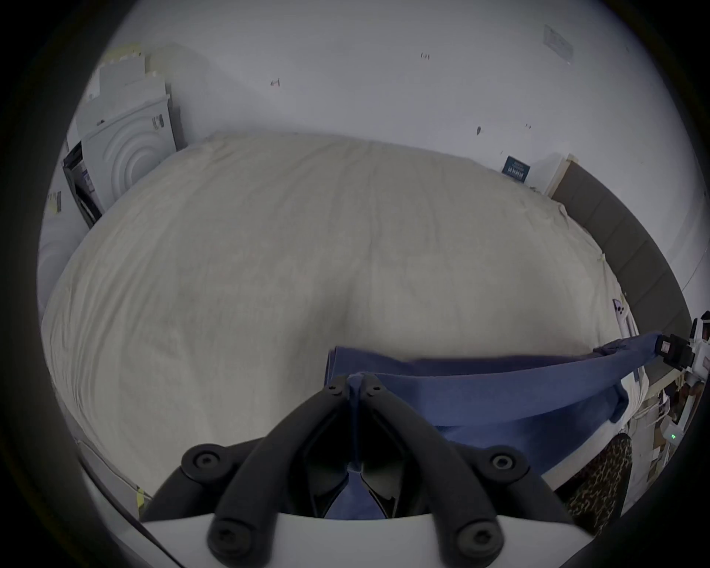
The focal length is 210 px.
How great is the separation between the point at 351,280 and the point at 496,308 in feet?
0.746

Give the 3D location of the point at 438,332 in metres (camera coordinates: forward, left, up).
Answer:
(0.240, -0.101, -0.059)

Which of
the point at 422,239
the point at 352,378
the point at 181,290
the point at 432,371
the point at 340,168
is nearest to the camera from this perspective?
the point at 352,378

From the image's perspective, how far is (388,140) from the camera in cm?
82.9

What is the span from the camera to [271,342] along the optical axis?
0.209 meters

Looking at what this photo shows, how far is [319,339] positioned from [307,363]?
2.9cm

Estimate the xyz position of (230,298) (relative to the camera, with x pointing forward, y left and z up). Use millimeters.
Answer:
(232, 156, -17)

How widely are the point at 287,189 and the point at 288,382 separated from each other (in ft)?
1.206

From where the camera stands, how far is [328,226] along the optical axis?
12.94 inches

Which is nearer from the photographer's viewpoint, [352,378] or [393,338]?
[352,378]

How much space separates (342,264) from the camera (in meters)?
0.284

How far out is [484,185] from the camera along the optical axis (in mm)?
602

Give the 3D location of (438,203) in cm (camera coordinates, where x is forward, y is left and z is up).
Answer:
(43.3, -18.8, 18.6)

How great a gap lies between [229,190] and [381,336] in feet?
1.422

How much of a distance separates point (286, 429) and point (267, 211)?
0.360m

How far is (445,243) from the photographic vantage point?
13.63 inches

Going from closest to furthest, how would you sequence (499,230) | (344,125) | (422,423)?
(422,423) → (499,230) → (344,125)

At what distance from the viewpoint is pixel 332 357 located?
0.205m

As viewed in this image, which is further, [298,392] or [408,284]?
[408,284]

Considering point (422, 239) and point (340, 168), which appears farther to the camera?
point (340, 168)

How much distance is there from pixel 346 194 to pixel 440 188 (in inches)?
10.88

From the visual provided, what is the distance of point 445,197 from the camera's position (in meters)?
0.463

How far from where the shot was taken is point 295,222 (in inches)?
12.94
